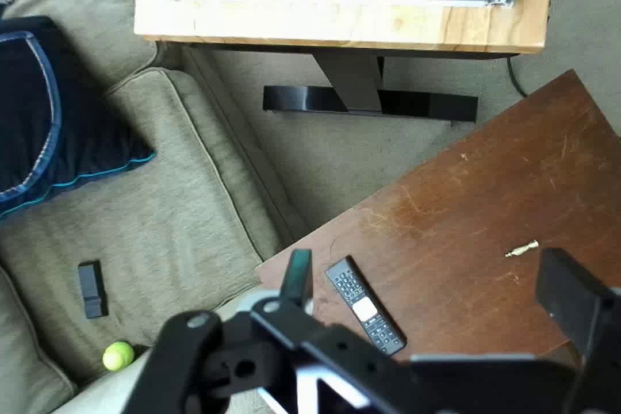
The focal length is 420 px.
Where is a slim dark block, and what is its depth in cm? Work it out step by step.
Pixel: (92, 289)
Edges: (87, 261), (98, 317)
Apparent span = sqrt((98 - 87)**2 + (317 - 261)**2) = 57 px
Physical span ~ 12.8 cm
Depth = focal length * physical span / apparent span = 420 * 12.8 / 57 = 94.3 cm
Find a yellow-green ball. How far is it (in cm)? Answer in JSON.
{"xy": [118, 356], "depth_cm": 93.1}
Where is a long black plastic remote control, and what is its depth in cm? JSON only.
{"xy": [365, 310], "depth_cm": 74.5}
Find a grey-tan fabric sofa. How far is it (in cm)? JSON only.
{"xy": [149, 213], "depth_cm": 94.1}
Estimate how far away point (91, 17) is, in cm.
92.0
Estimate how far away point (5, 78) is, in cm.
78.2
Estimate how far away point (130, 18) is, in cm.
92.8
